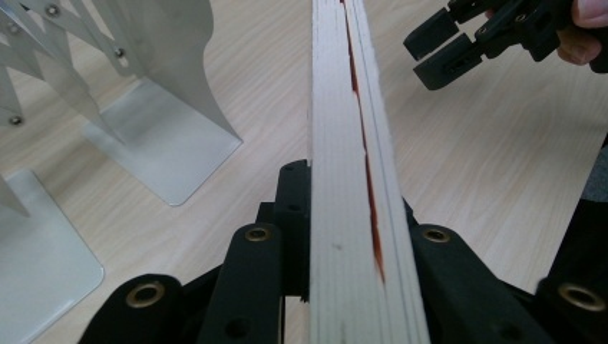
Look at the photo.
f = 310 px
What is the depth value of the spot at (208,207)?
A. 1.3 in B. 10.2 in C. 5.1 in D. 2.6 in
B.
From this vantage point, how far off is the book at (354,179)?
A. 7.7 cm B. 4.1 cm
A.
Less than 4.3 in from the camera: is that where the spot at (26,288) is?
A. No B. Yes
A.
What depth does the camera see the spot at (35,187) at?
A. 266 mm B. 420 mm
A.
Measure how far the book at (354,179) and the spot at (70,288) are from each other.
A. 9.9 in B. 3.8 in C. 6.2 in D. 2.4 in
A.
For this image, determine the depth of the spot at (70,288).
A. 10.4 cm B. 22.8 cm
B.
